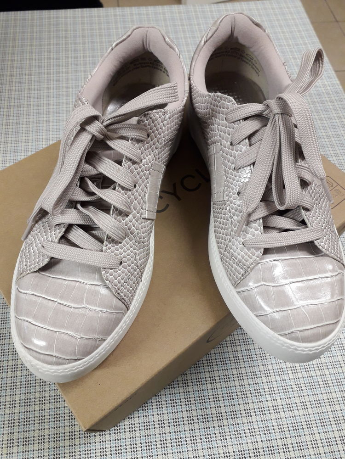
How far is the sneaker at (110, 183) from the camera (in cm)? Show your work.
Opposite edges: (144, 26), (55, 383)
Physical size across the view ≈ 28.7 cm
Size in the image = sqrt((144 - 55)^2 + (383 - 26)^2) = 368 px
Focal length ≈ 360 px
Depth = focal length * physical size / size in the image = 360 * 28.7 / 368 = 28.1 cm
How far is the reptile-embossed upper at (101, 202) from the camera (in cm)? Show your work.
Opposite edges: (144, 26), (55, 381)
Physical size across the view ≈ 28.6 cm
Size in the image = sqrt((144 - 55)^2 + (381 - 26)^2) = 366 px
Depth = focal length * physical size / size in the image = 360 * 28.6 / 366 = 28.1 cm
